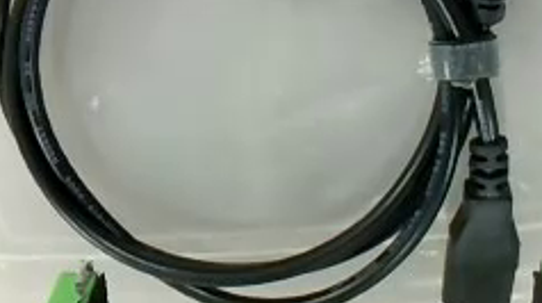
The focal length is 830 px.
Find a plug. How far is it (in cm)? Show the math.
Position in the image: (483, 247)
Opposite edges: (452, 223), (515, 228)
Size in pixels = sqrt((515 - 452)**2 + (228 - 223)**2) = 63 px
Physical size ~ 2.0 cm
Distance = focal length * physical size / size in pixels = 830 * 2.0 / 63 = 26.3 cm
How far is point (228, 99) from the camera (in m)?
0.268
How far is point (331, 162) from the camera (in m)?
0.270
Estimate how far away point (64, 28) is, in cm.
26.6
